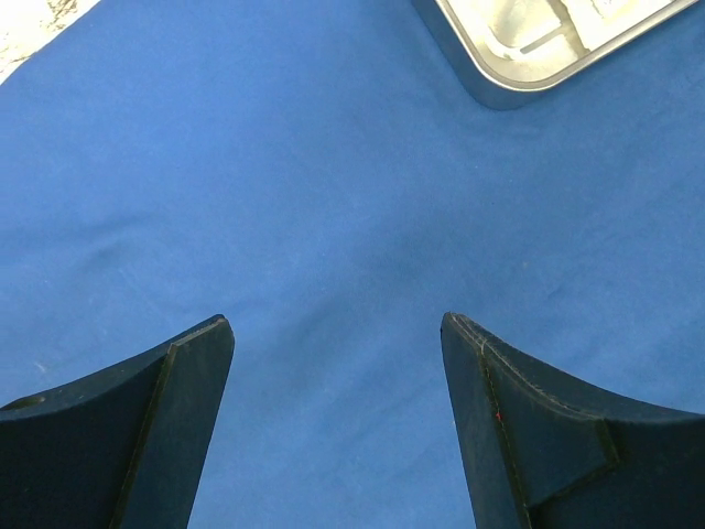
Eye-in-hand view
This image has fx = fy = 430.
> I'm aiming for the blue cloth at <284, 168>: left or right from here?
My answer: left.
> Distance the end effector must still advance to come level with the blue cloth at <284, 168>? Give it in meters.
0.129 m from the fingertips.
